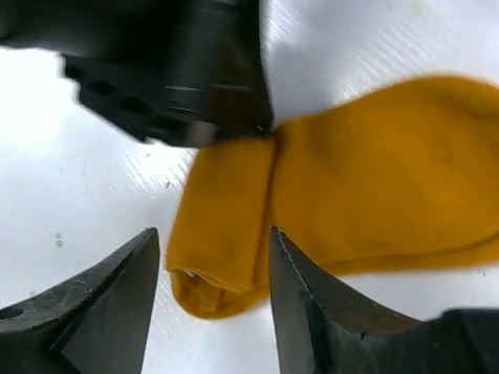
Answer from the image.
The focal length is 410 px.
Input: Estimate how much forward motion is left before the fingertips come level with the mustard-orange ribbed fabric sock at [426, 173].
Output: 4.6 centimetres
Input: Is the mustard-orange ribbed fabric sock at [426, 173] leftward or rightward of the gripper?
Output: Right
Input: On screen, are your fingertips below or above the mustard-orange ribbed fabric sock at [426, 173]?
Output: Below
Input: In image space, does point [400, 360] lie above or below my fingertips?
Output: Below
